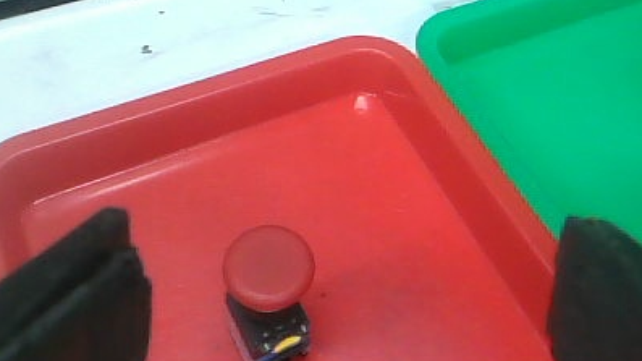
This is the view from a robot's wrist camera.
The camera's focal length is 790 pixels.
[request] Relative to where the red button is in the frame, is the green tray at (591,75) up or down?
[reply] Up
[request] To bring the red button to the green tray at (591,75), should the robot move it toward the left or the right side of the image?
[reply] Right
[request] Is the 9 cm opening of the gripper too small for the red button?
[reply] No
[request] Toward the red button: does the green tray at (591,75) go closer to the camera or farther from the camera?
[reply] Closer
